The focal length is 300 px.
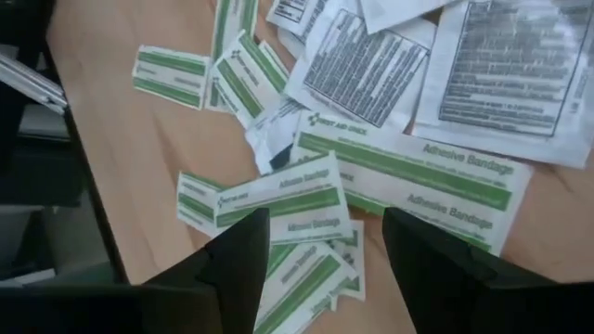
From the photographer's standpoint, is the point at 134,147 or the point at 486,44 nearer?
the point at 486,44

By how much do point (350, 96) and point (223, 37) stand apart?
3.77 inches

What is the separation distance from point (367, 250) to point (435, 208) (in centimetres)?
3.4

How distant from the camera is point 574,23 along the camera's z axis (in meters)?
0.088

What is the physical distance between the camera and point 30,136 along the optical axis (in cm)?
200.7

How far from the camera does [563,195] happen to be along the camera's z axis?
9.2 centimetres

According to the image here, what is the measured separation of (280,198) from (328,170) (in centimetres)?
3.0

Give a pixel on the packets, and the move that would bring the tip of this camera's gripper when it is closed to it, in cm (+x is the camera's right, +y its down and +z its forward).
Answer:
[277,200], offset (-2.2, -0.1, 4.1)

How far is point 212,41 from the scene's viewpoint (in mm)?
184

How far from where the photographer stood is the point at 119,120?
0.259 m

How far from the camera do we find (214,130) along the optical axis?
0.185 meters

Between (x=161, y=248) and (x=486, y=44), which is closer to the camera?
(x=486, y=44)

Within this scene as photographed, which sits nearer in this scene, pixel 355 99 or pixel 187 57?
pixel 355 99

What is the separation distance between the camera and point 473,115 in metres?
0.104

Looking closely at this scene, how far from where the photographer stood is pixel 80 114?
308 mm

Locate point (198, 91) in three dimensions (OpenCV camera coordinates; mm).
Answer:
(-67, -49, 193)

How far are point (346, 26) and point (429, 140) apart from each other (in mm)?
59

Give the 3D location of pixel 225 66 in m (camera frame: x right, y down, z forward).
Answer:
(-0.045, -0.059, 0.176)
